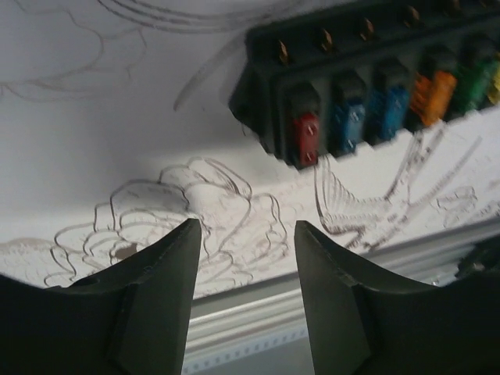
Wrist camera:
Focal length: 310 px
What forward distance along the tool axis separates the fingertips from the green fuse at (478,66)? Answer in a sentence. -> To be level with the green fuse at (478,66), the gripper must still advance 1.2 centimetres.
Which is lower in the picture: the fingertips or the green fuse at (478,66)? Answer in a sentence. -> The fingertips are lower in the picture.
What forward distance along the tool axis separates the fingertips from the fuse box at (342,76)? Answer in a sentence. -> To be level with the fuse box at (342,76), the gripper must still advance 0.6 centimetres.
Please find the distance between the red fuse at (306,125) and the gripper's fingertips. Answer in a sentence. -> Measured at the fingertips, my distance to the red fuse at (306,125) is 7.1 centimetres.
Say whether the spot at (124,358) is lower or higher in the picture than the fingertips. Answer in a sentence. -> The spot at (124,358) is lower in the picture.
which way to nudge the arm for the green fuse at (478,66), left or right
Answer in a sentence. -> In the photo, the green fuse at (478,66) is found to the right of the gripper.
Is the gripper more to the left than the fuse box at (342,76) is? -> Yes
